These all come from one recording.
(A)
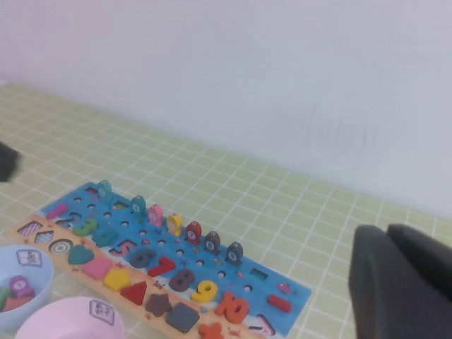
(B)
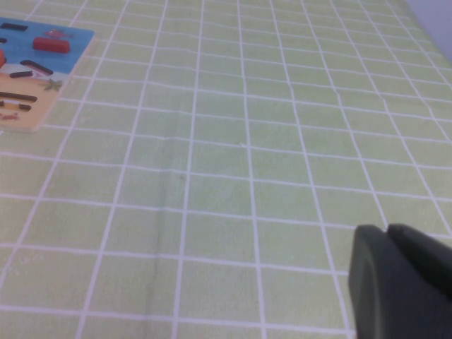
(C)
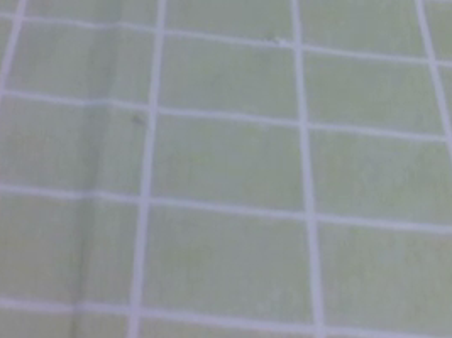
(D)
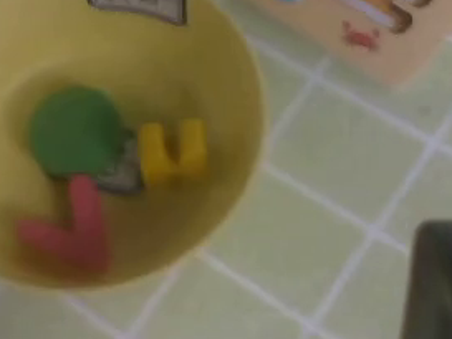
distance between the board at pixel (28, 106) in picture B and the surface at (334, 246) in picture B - 25.9cm.
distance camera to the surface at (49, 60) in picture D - 36.6cm.
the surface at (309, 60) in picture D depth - 37.3cm.
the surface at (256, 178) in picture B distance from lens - 32.1cm.
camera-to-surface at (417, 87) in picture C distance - 33.9cm.
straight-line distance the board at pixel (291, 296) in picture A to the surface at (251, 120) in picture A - 39.8cm.
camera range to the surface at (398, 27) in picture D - 37.5cm.
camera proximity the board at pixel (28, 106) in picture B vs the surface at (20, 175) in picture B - The surface at (20, 175) in picture B.
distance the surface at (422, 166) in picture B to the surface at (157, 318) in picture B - 25.4cm.
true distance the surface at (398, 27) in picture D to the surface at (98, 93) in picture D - 11.2cm.
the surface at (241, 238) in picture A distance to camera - 70.9cm.
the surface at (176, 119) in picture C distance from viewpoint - 31.3cm.
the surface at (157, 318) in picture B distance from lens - 22.7cm.
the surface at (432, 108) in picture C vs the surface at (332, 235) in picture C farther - The surface at (432, 108) in picture C.
